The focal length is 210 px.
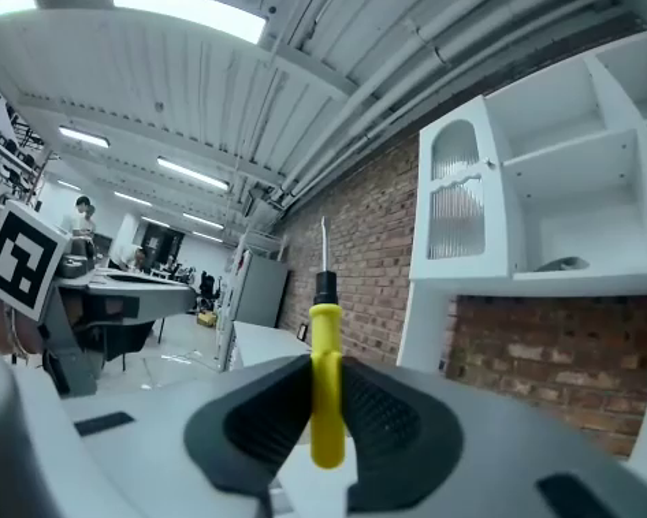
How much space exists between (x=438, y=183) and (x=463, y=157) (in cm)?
12.4

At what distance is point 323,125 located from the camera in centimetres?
197.6

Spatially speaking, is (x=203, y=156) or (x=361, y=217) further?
(x=203, y=156)

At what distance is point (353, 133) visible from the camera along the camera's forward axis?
1.570 metres

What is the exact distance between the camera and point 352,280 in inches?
57.57

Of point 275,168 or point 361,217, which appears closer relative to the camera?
point 361,217

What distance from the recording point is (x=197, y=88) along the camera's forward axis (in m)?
1.628

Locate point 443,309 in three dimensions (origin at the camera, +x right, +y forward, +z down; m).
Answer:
(0.460, 0.709, 0.196)

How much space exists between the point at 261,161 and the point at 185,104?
128.1 cm

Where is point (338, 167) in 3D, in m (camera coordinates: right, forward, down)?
(0.162, 2.211, -1.034)

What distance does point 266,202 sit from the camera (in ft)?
10.661

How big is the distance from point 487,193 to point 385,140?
1.461 meters

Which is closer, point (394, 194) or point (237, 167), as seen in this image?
point (394, 194)

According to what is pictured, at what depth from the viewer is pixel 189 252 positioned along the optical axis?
4385 millimetres

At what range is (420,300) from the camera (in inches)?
25.09

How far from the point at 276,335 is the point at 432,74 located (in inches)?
93.66

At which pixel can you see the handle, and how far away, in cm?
(324, 382), 10.3 cm

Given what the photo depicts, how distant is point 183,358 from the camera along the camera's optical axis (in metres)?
2.154
